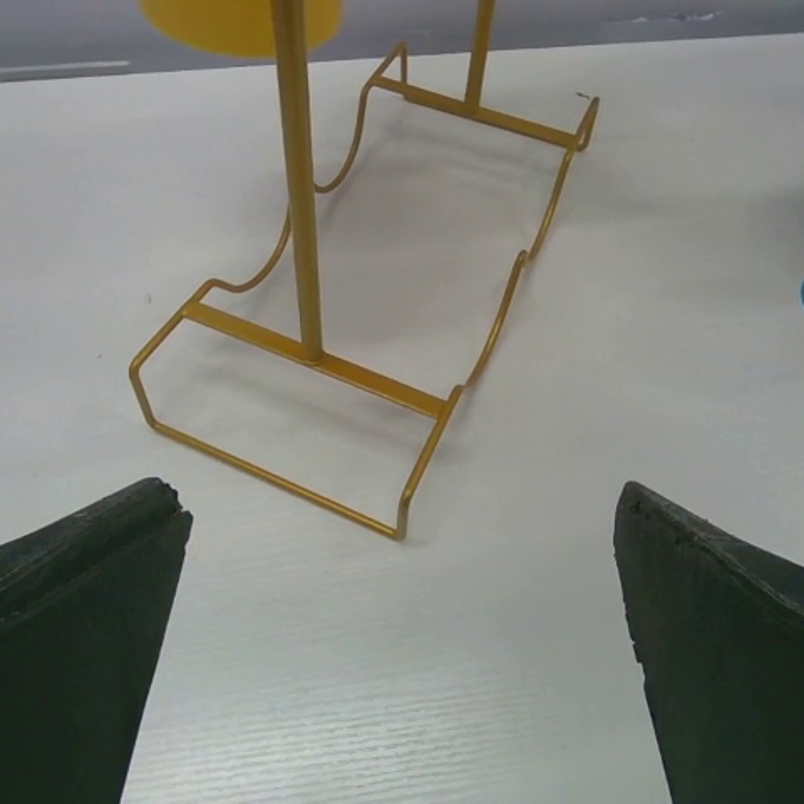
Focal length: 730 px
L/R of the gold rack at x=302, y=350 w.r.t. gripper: left
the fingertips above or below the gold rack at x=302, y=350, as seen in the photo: below
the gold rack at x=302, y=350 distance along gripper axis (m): 0.169
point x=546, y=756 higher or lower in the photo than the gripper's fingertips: lower
